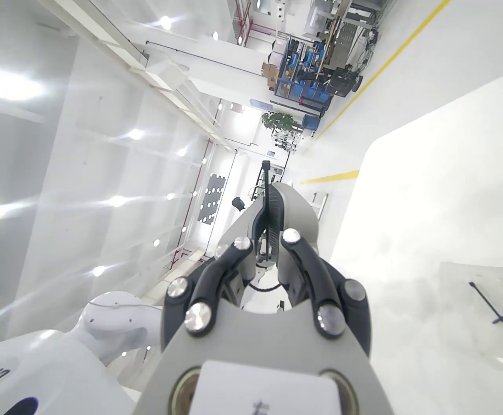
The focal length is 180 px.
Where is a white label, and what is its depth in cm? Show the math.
Position in the image: (228, 388)
Opposite edges: (196, 387), (336, 387)
Size in pixels = 336 − 196 = 140 px
True size ≈ 3.5 cm
Distance = focal length × true size / size in pixels = 180 × 3.5 / 140 = 4.5 cm
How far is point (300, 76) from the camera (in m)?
4.151
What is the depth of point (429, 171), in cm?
34.4
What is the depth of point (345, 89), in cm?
326.0
